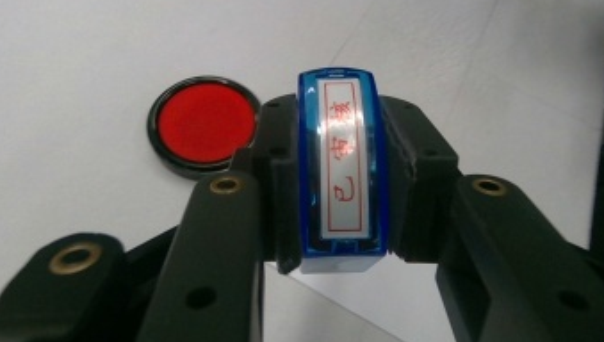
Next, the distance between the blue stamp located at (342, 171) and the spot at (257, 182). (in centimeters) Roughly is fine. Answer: 2 cm
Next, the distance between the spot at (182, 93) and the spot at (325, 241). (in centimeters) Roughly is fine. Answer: 18 cm
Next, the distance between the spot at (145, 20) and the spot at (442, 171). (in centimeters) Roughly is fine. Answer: 26 cm
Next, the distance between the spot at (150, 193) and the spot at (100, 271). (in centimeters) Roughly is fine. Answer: 17 cm
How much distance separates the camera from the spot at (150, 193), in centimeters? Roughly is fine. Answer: 22 cm
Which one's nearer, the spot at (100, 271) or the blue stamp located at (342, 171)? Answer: the spot at (100, 271)
